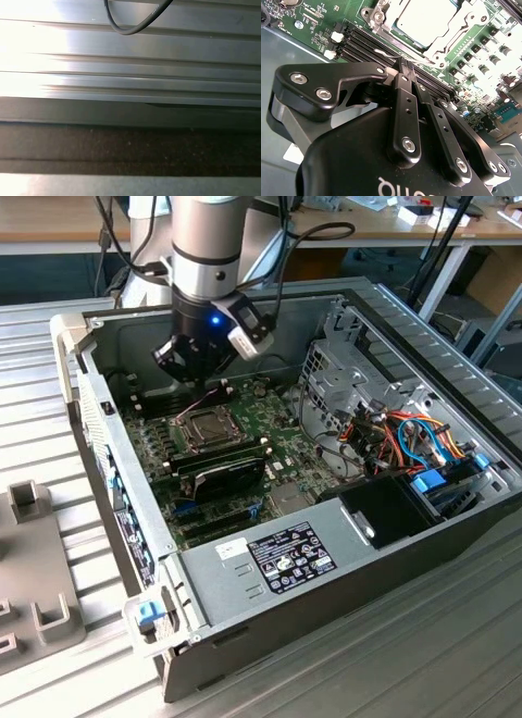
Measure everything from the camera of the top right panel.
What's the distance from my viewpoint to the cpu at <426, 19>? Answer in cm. The camera sees the cpu at <426, 19> at a depth of 14.7 cm.
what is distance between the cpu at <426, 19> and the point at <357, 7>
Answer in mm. The direct distance between the cpu at <426, 19> and the point at <357, 7> works out to 66 mm.
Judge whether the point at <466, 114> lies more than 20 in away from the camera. No
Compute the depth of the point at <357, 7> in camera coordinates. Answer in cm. The camera is separated from the point at <357, 7> by 15.2 cm.
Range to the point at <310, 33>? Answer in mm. From where the picture was taken, the point at <310, 33> is about 168 mm away.
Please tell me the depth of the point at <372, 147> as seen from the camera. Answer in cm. In camera coordinates, the point at <372, 147> has a depth of 6.8 cm.
